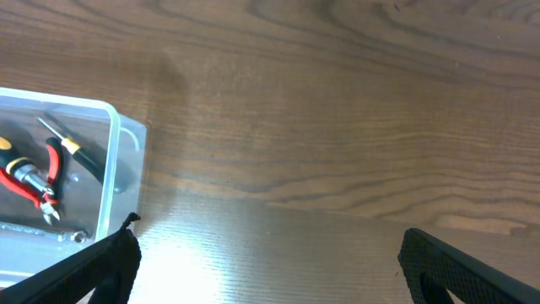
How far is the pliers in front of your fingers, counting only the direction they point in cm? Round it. 21 cm
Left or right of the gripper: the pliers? left
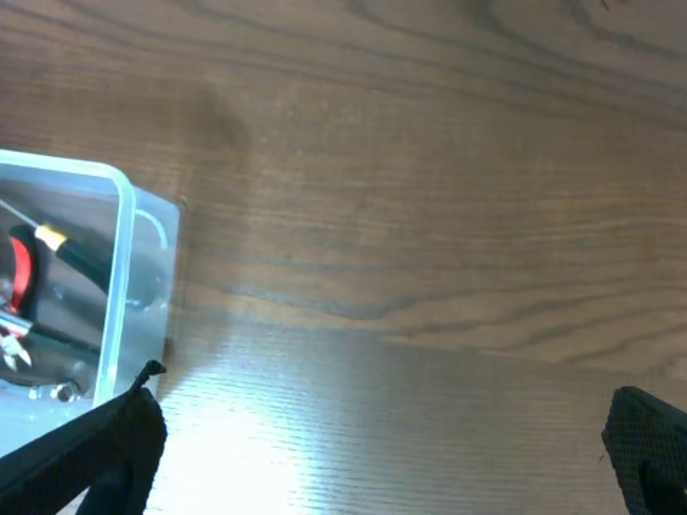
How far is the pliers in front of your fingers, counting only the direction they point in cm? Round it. 24 cm
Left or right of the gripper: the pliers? left
